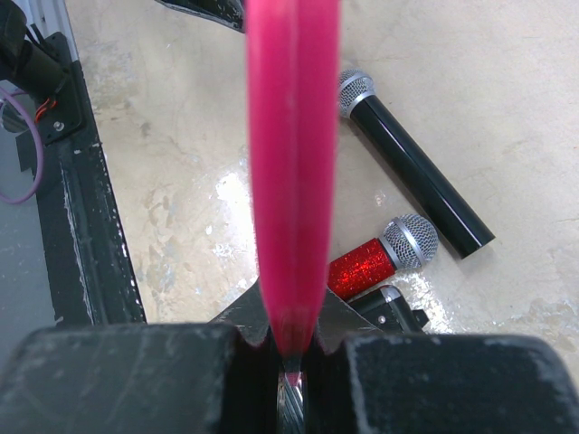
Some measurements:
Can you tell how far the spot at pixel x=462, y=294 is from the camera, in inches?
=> Roughly 13.0 in from the viewpoint.
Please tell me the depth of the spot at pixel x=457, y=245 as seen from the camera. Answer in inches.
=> It's about 12.7 in away.
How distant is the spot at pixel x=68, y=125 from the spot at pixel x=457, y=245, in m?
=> The distance is about 0.531 m.
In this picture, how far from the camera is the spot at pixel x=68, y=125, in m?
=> I'd say 0.503 m.
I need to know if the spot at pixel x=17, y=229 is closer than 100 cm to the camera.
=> yes
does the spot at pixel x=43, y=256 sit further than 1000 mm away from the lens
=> no
